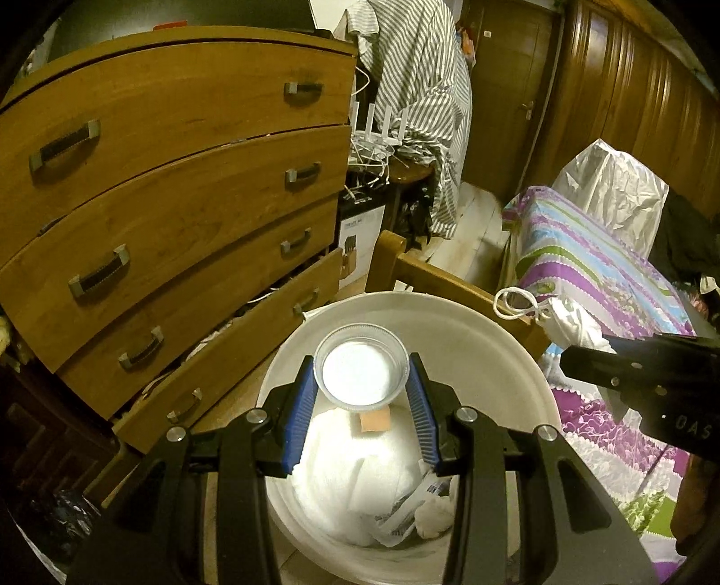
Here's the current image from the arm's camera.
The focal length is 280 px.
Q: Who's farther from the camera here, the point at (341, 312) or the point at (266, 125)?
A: the point at (266, 125)
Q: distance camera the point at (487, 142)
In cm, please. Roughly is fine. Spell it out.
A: two hundred two centimetres
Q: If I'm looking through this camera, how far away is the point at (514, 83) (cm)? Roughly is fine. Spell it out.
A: one hundred fifty-six centimetres
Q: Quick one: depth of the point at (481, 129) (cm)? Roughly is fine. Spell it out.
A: one hundred ninety-seven centimetres
